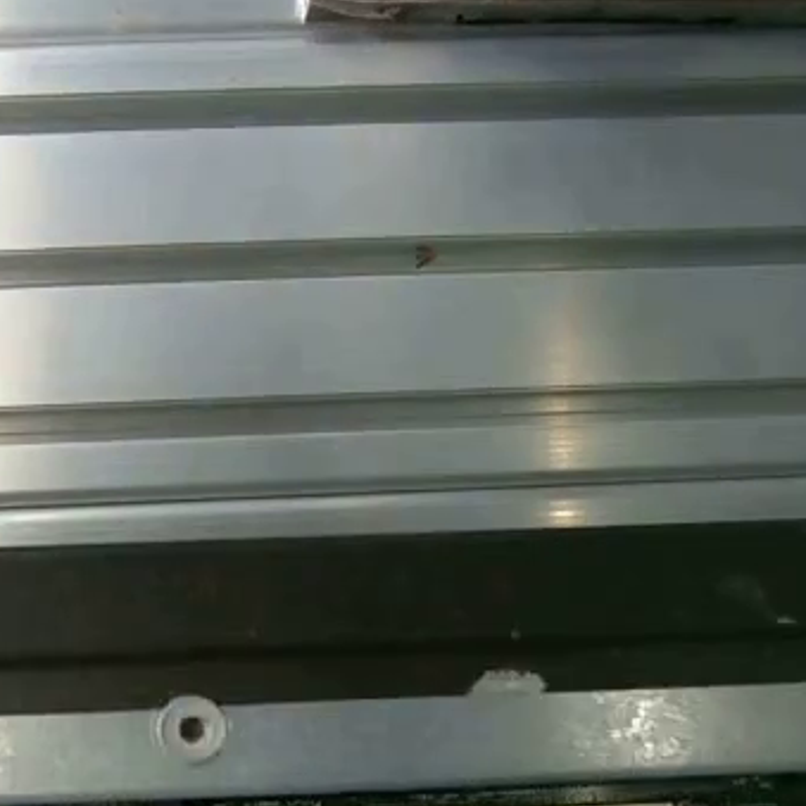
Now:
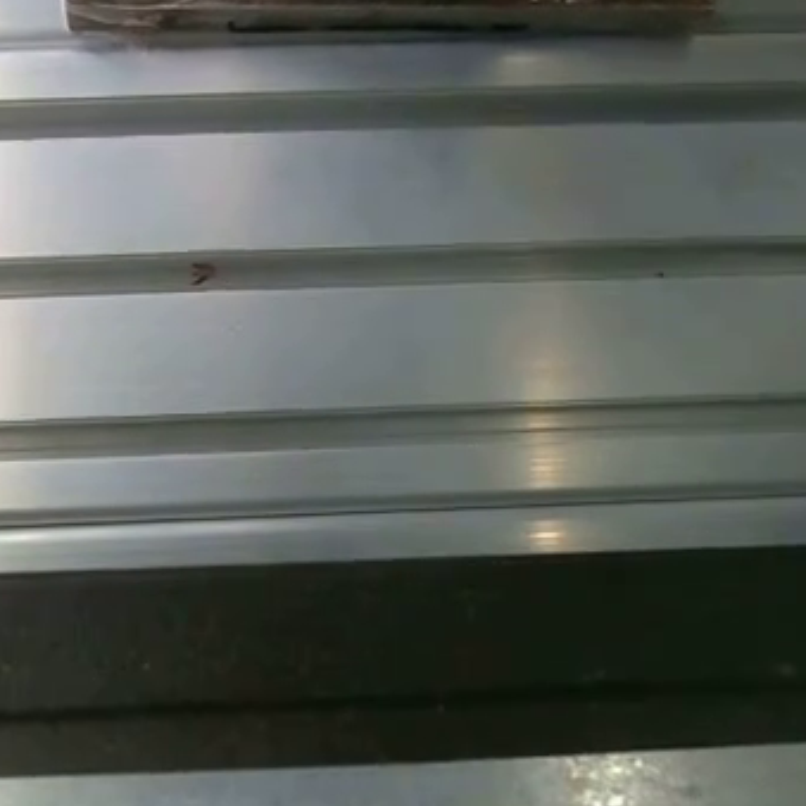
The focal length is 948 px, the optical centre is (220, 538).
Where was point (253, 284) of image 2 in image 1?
[477, 267]
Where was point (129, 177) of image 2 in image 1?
[362, 164]
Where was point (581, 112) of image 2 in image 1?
[788, 103]
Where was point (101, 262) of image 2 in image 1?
[334, 246]
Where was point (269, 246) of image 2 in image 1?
[495, 231]
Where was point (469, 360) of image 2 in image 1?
[680, 340]
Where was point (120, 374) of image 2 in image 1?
[353, 353]
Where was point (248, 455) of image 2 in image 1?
[473, 430]
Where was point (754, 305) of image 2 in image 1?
out of view
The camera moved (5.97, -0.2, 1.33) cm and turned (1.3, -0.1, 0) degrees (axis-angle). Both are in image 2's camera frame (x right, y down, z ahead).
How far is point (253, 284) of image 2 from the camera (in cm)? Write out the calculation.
In image 1: (477, 267)
Lens distortion: small
With the camera's turn undone = (477, 267) rotated by (-1.3, 0.1, 0) degrees = (477, 290)
Shift in x = 477 − 253 = 224 px
Pixels from centre = 477 − 220 = 257 px
Depth = (focal length × move right − pixels from centre × move ahead) / shift = (948 × 5.97 − 257 × 1.33) / 224 = (5659.56 − 341.81) / 224 = 5317.75 / 224 = 23.7 cm
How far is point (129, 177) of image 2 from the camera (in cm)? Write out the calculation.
In image 1: (362, 164)
Lens distortion: small
With the camera's turn undone = (362, 164) rotated by (-1.3, 0.1, 0) degrees = (362, 189)
Shift in x = 362 − 129 = 233 px
Pixels from centre = 362 − 220 = 142 px
Depth = (focal length × move right − pixels from centre × move ahead) / shift = (948 × 5.97 − 142 × 1.33) / 233 = (5659.56 − 188.86) / 233 = 5470.7 / 233 = 23.5 cm
